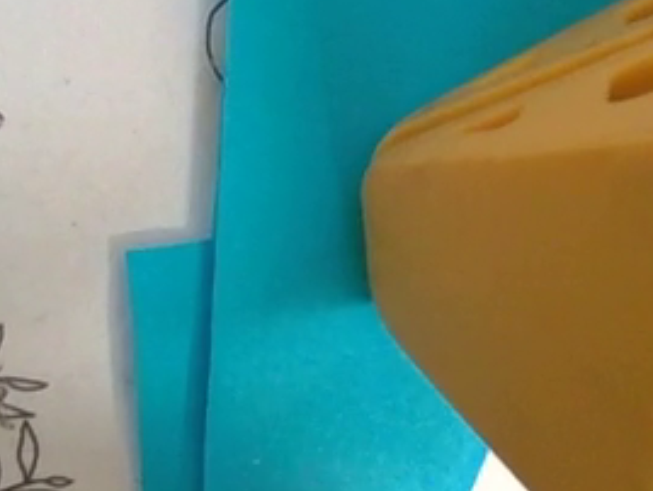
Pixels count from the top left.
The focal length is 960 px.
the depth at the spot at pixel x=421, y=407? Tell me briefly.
It's about 9.1cm away.
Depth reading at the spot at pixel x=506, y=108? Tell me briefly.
Depth: 7.2cm.
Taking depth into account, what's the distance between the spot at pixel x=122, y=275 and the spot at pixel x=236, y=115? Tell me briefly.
About 1.6cm apart.
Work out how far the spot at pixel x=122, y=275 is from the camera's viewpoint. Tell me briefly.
7.6cm, roughly.
